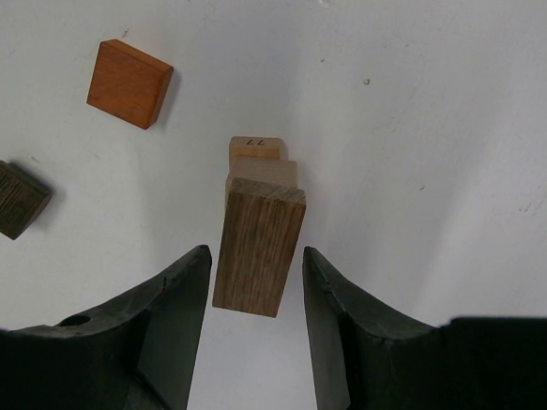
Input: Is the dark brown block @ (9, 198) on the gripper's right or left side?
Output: Left
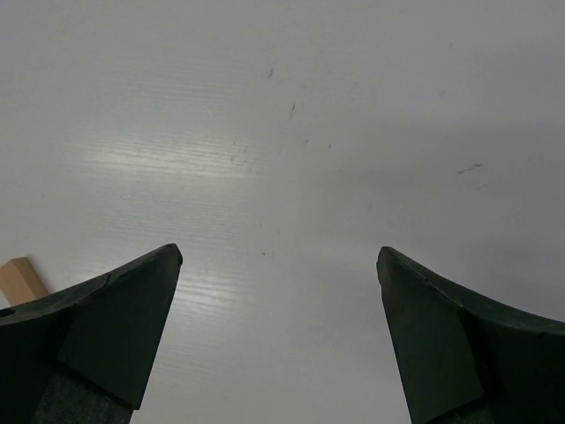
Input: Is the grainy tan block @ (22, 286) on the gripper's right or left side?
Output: Left
